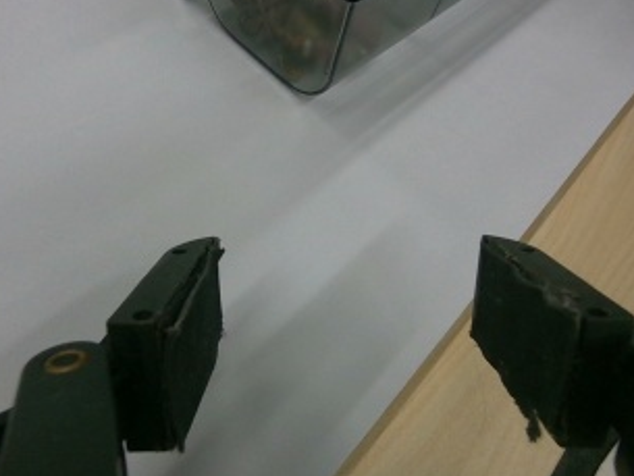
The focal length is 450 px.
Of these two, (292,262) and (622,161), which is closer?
(292,262)

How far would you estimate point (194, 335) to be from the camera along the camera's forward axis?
0.254 ft

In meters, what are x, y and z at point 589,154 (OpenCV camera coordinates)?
(0.111, -0.034, 0.184)

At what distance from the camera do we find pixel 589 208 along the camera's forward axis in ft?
0.606

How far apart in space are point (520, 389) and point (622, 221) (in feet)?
0.471

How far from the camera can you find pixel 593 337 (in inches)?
2.61

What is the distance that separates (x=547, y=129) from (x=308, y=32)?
10.4cm

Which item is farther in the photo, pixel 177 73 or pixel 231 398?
pixel 177 73

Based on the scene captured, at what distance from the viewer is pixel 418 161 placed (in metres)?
0.156

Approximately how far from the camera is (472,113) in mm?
173

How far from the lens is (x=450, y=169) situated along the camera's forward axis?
0.516 feet

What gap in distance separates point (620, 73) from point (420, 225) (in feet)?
0.452

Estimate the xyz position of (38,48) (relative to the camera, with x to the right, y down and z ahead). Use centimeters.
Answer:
(-9.3, -6.3, 14.7)

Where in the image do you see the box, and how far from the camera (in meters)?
[310,38], 0.135 meters

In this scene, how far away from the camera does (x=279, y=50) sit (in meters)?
0.150

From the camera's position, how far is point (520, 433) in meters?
0.137

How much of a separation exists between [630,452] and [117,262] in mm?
115

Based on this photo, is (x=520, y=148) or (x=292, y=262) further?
(x=520, y=148)
